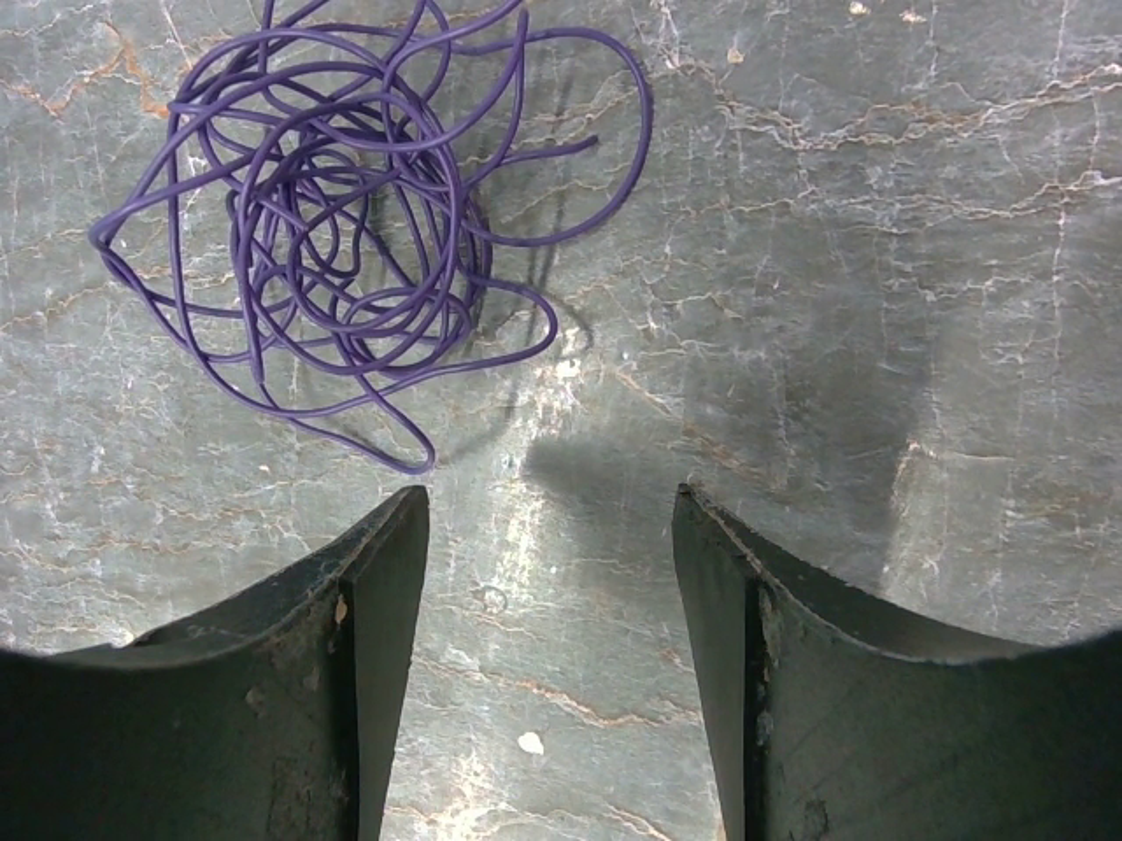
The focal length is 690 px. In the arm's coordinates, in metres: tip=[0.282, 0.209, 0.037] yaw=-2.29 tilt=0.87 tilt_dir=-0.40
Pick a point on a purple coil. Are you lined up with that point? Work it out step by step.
Purple coil: pixel (363, 144)
Spot straight below the gripper: (583, 487)
Error right in the picture ≈ -0.037 m
Error up in the picture ≈ 0.078 m
Picture right, in the arm's axes = (cos(yaw), sin(yaw)) = (cos(-2.29), sin(-2.29)) = (-0.659, -0.752)
Picture up, in the arm's axes = (-sin(yaw), cos(yaw)) = (0.752, -0.659)
Move = error right * picture right + error up * picture up = -0.037 * (-0.659, -0.752) + 0.078 * (0.752, -0.659) = (0.083, -0.024) m
Goal = tip + move = (0.282, 0.209) + (0.083, -0.024) = (0.365, 0.185) m
Length of the move = sqrt(0.083^2 + (-0.024)^2) = 0.086 m
Lined up (within 0.02 m)? 0.086 >= 0.02, so no
